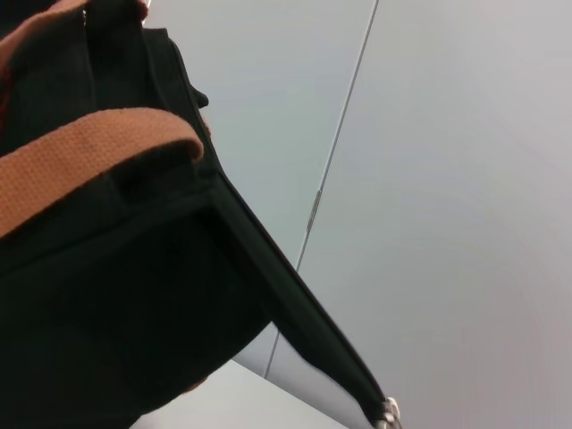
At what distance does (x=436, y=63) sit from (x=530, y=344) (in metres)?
0.29

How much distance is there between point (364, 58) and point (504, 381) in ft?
1.18

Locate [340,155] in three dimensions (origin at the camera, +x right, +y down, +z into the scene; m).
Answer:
(0.054, -0.066, 0.599)

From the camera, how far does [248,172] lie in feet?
2.17

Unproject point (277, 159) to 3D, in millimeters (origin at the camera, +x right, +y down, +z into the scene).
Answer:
(-17, -67, 643)

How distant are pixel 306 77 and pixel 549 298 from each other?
0.36 meters

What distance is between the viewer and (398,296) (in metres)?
0.54

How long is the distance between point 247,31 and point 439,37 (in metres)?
0.26

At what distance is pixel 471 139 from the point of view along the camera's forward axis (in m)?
0.53

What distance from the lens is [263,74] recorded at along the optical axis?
2.229 feet

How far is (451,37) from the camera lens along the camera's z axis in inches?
21.90

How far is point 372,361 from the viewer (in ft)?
1.79

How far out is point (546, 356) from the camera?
47.0 centimetres

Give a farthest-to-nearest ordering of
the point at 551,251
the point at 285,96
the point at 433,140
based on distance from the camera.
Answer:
the point at 285,96 → the point at 433,140 → the point at 551,251

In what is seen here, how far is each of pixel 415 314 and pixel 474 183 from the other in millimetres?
138

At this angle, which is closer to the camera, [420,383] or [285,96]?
[420,383]

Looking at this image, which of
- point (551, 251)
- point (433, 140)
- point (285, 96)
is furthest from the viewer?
point (285, 96)

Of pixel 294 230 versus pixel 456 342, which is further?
pixel 294 230

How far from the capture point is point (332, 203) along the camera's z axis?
1.947ft

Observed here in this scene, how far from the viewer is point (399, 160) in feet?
1.84

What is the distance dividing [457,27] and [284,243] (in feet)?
0.95

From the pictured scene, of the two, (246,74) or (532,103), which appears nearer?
(532,103)

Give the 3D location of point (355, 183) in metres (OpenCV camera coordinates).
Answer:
(0.068, -0.035, 0.583)
